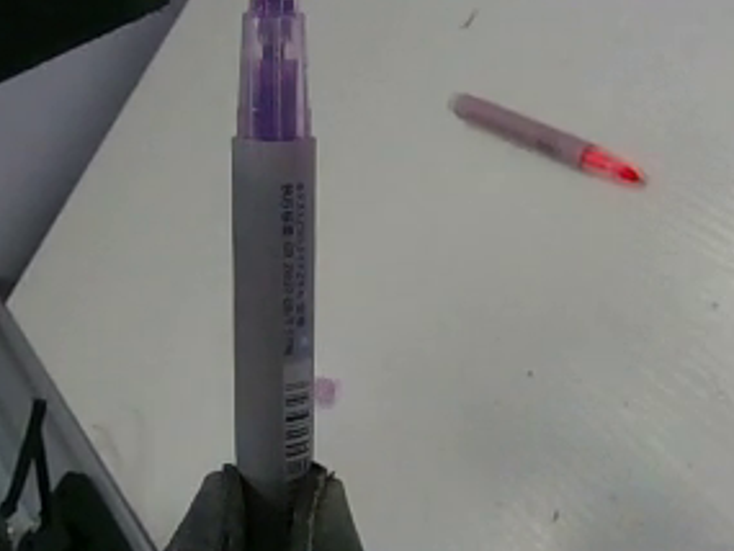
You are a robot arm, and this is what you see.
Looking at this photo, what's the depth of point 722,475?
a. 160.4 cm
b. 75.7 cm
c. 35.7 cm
c
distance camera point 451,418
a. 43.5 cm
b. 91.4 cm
a
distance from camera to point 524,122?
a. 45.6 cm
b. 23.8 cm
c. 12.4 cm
a
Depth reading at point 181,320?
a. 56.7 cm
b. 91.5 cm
a
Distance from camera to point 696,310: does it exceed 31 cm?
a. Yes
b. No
a
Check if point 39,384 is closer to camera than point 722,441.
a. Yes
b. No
b
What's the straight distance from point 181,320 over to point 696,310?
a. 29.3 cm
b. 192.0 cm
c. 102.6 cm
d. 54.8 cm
a
